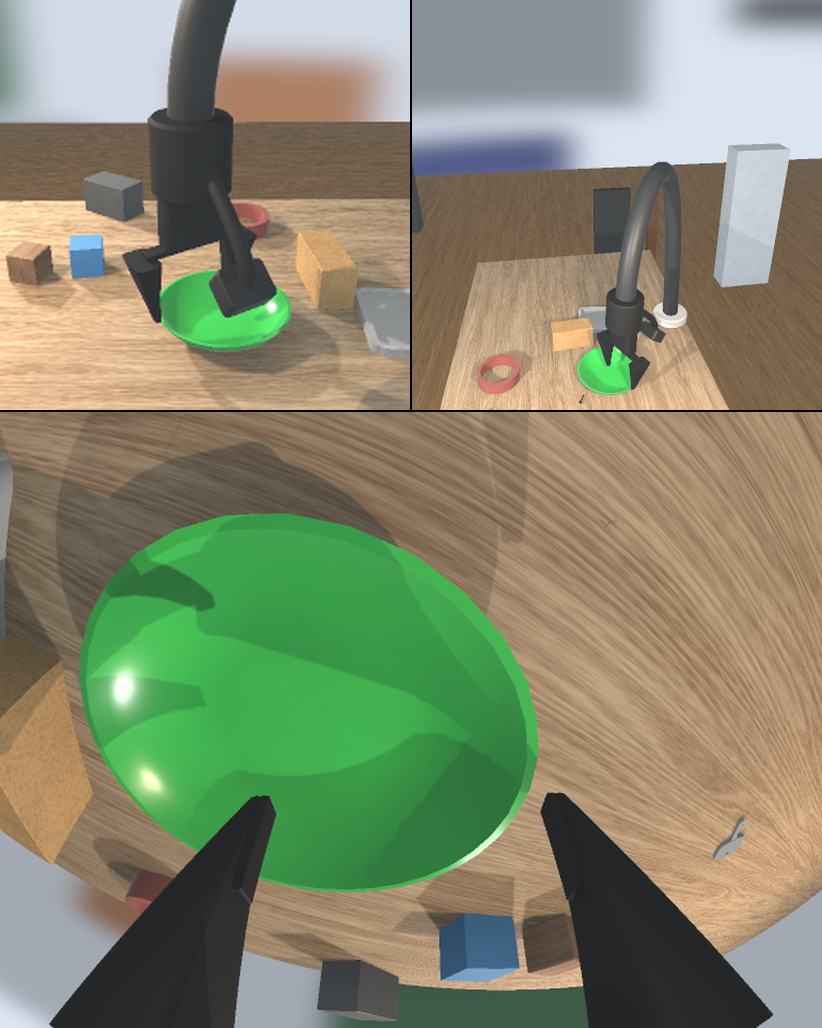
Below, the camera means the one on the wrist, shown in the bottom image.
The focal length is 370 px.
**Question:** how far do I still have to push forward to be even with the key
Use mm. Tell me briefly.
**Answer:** 29 mm along the approach axis.

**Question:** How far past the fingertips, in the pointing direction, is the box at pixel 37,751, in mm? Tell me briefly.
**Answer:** 10 mm more.

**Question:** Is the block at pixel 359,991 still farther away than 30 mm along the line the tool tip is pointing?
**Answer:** no

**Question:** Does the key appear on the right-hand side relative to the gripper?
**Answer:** yes

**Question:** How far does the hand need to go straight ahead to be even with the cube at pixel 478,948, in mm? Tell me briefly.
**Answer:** 13 mm from the fingertips.

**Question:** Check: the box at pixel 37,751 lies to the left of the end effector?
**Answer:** yes

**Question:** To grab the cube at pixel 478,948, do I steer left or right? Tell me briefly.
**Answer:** Right, as far as I can tell.

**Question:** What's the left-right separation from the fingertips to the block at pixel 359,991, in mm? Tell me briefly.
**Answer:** For the block at pixel 359,991: 48 mm to the left.

